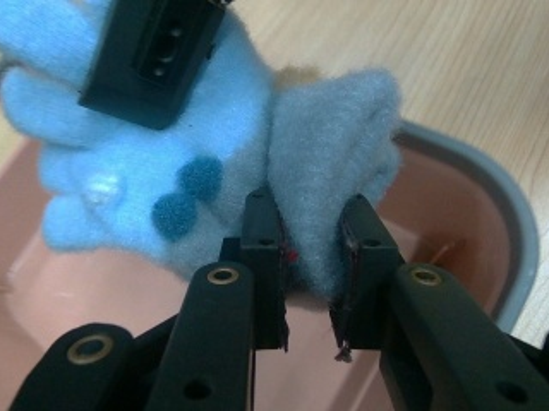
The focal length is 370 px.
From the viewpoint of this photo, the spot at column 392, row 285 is 74 mm away.
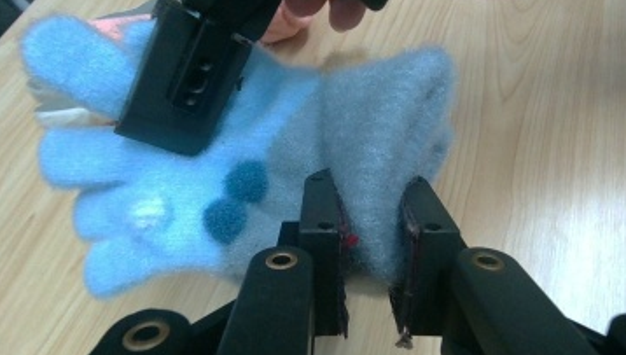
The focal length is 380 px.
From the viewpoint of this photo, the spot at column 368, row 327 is 177 mm away.
